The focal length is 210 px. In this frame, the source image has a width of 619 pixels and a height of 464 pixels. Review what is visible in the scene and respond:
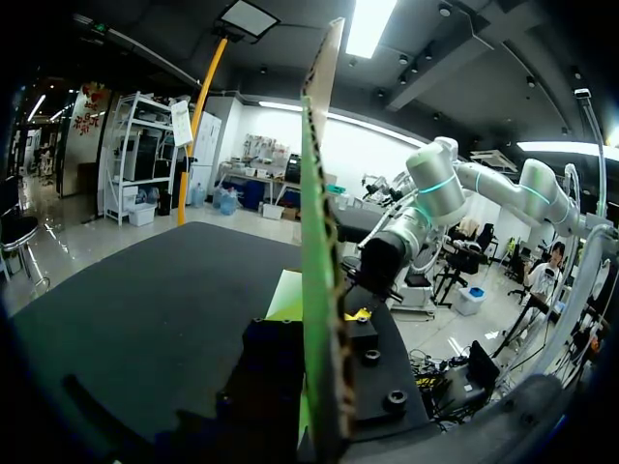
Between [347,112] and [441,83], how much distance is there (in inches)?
86.93

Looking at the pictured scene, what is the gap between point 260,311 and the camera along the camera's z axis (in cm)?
34.0

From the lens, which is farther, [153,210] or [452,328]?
[153,210]

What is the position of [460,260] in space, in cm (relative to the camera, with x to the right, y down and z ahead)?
(200.1, 45.2, 217.7)

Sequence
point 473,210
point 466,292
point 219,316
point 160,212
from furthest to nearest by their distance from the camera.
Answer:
point 473,210 > point 160,212 > point 466,292 > point 219,316

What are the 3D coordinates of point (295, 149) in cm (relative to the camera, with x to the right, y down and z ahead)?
(-37.8, -185.8, 464.7)

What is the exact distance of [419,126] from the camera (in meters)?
3.955

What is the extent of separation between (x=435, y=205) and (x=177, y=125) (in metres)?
1.077

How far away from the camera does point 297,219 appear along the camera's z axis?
4.260 m

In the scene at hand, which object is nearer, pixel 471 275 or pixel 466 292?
pixel 466 292

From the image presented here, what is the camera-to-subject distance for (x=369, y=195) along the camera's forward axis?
2.165m

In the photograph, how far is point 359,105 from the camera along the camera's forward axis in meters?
3.931

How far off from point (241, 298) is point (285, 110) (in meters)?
5.136

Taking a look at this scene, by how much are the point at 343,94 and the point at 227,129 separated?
2.782 meters

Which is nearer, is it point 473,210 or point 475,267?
point 475,267

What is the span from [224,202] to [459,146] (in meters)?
5.747

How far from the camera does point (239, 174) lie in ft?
13.895

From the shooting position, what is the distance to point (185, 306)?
285 millimetres

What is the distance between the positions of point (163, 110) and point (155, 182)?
1180 millimetres

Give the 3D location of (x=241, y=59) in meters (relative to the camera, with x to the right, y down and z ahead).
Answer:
(-1.522, -3.650, 3.140)

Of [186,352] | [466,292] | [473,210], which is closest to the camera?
[186,352]

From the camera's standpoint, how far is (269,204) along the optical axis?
13.900 feet

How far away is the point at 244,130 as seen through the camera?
4.570m
